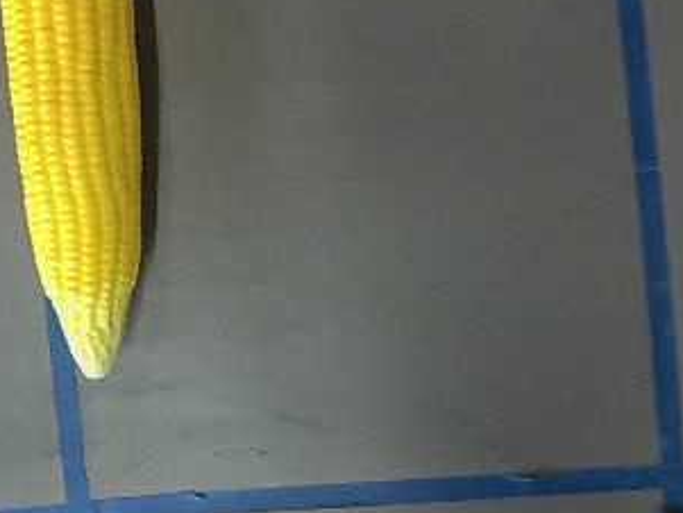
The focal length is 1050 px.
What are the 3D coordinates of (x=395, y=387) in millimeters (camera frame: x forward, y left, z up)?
(435, -21, -52)

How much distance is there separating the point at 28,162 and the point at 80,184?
0.075 feet

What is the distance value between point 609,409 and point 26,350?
23.7 cm

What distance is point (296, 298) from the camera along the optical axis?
0.431 metres

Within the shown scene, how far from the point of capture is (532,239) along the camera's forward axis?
428 millimetres

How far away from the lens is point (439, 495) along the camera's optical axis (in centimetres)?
44.0

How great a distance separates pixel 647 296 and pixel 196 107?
195mm

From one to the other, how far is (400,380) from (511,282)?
59 millimetres

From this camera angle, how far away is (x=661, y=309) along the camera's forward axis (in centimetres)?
43.2

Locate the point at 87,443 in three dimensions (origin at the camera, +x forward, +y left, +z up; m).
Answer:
(0.437, 0.106, -0.078)

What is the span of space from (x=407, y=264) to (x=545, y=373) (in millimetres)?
70

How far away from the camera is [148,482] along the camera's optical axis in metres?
0.439

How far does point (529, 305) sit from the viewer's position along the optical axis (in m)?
0.431

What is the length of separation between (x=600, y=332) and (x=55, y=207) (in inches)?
8.63

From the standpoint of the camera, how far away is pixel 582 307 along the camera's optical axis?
1.416 feet

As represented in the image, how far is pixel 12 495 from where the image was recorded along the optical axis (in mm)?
439

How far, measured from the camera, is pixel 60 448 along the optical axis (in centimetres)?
43.8

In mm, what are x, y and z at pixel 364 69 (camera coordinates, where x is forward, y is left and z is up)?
(420, -9, 75)
